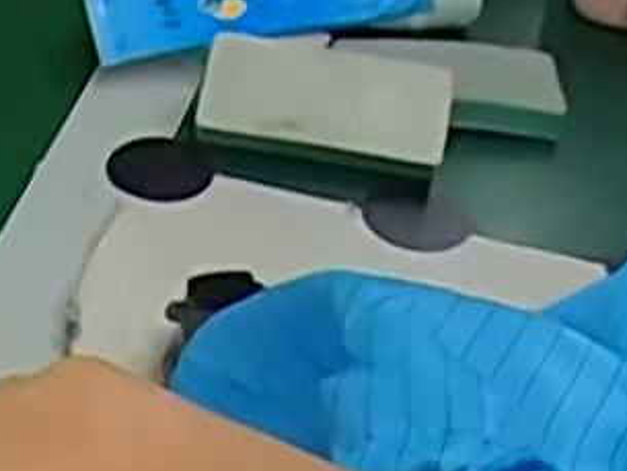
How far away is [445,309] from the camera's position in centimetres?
22.5

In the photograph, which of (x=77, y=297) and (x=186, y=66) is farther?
(x=186, y=66)

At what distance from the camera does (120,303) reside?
465 millimetres

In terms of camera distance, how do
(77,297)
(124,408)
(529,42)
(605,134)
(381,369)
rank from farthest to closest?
(605,134)
(529,42)
(77,297)
(381,369)
(124,408)

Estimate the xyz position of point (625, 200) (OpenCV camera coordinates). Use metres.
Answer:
(0.146, -0.017, 0.697)

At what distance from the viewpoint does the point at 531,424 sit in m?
0.213

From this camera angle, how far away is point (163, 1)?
0.589m

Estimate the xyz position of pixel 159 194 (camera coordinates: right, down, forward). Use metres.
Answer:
(-0.055, -0.015, 0.519)

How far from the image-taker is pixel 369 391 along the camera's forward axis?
0.205 m

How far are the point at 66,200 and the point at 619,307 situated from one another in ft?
0.795

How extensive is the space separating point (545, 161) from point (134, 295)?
0.192m

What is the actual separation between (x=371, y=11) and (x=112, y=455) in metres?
0.476

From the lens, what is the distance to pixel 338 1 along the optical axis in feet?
1.949

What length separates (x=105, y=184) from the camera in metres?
0.517

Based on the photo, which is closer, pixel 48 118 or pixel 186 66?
pixel 186 66

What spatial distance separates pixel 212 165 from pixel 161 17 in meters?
0.082

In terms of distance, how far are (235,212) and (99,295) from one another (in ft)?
0.218

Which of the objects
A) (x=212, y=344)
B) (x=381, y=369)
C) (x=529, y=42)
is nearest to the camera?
(x=381, y=369)

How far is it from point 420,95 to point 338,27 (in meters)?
0.055

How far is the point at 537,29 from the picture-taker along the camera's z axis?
60.1 centimetres

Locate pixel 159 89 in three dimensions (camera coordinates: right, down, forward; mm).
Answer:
(-60, -57, 564)

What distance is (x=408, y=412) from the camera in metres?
0.200

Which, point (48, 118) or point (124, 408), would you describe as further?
point (48, 118)
